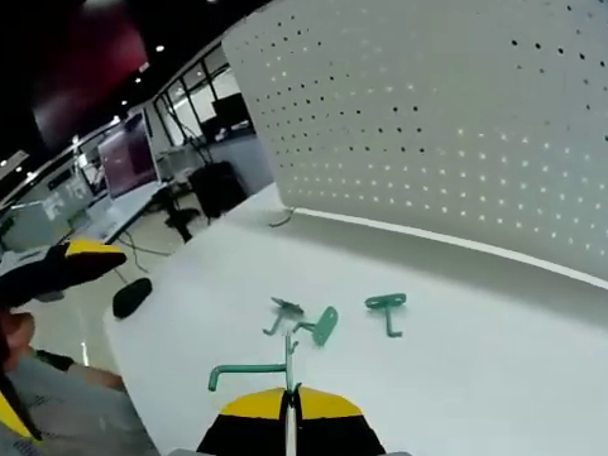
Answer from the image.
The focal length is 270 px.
I need to know which is nearer the camera, point (250, 317) or point (166, 101).
[1] point (166, 101) [2] point (250, 317)
[2]

Estimate depth: point (225, 318).
[1] 7.8 in [2] 12.8 in
[2]

In three-dimensional space, how far apart are point (225, 318) and point (397, 307)?
[1] 4.9 in [2] 8.5 in [3] 14.7 in
[2]

How far into the scene is point (279, 282), counting from the camera?
[1] 4.1 in [2] 14.2 in [3] 26.6 in [4] 7.6 in
[2]

